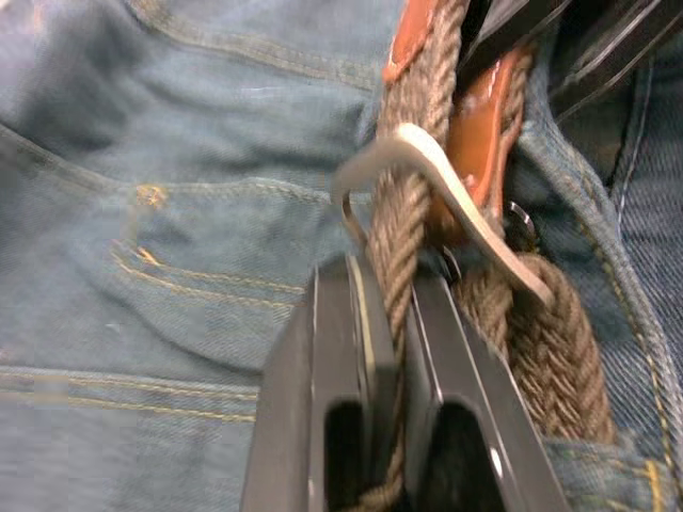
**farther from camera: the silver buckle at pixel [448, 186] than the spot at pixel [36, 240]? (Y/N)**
N

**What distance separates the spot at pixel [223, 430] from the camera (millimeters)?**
Somewhere near 116 millimeters.

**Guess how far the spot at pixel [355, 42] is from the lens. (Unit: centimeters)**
Somewhere near 18 centimeters.

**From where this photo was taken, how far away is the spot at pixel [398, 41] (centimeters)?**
It's about 10 centimeters away.

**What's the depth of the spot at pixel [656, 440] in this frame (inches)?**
About 3 inches.

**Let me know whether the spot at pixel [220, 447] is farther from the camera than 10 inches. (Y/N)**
N

